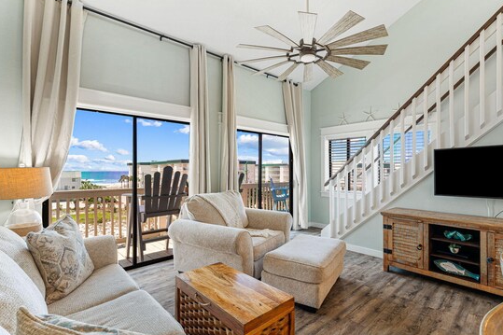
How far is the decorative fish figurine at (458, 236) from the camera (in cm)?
271.9
